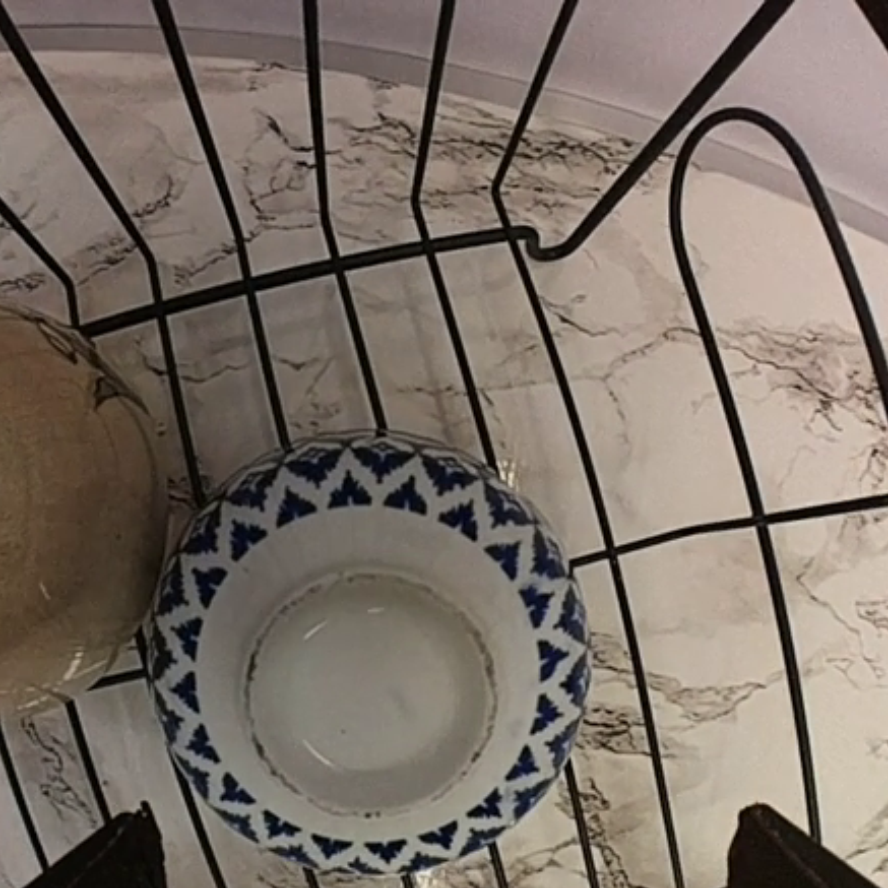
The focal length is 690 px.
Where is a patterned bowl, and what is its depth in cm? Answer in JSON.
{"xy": [368, 635], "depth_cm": 12.2}
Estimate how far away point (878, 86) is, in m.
0.182
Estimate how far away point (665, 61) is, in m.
0.205
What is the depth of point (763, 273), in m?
0.231
